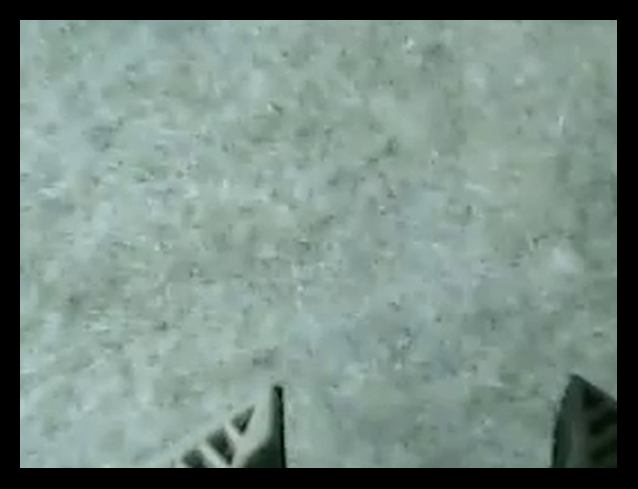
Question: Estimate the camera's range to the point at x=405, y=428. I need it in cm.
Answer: 17.3 cm

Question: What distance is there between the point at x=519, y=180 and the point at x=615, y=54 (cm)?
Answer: 3.6 cm

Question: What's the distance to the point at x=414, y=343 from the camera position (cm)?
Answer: 18.0 cm

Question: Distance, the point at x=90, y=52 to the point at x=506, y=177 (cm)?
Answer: 9.4 cm

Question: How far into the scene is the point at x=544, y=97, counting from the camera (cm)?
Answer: 20.1 cm

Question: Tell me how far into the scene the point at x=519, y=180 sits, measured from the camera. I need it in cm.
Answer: 19.3 cm

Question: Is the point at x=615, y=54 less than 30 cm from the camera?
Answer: yes

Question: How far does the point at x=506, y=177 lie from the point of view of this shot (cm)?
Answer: 19.3 cm

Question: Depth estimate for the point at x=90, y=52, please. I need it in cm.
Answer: 22.1 cm

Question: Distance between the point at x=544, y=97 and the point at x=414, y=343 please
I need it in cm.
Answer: 5.9 cm

